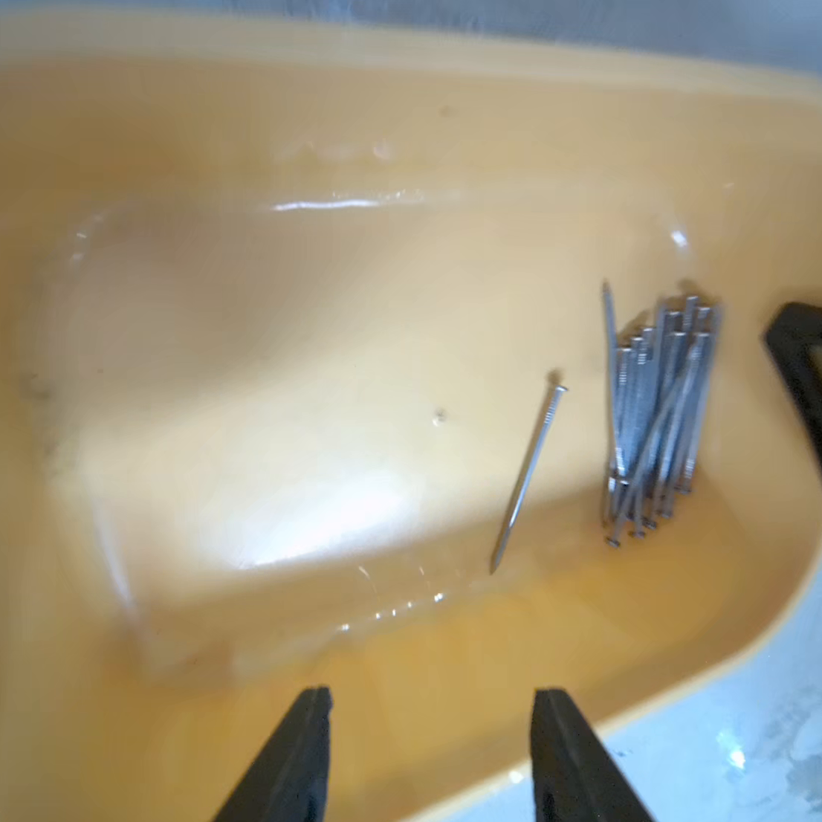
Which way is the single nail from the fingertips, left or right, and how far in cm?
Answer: right: 3.5
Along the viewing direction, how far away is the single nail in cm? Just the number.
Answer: 20.4
